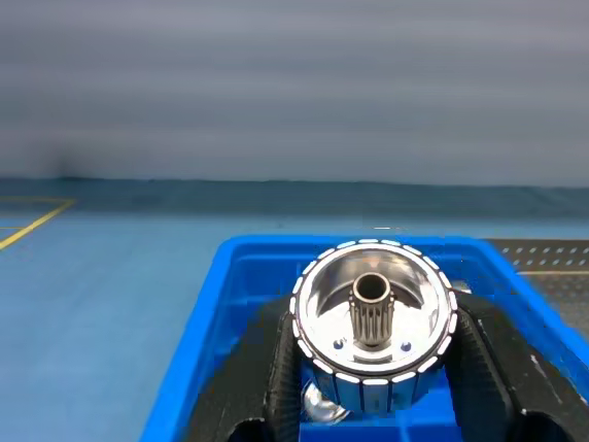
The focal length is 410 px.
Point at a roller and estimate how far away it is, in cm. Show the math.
Location: (372, 323)
Endpoints: (343, 243), (411, 403)
Size in the image = sqrt((411 - 343)**2 + (403 - 243)**2) = 174 px
Real size ~ 3.6 cm
Depth = focal length * real size / size in the image = 410 * 3.6 / 174 = 8.5 cm
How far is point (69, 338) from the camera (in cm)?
32.4
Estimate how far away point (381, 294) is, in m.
0.08
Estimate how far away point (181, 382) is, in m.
0.18
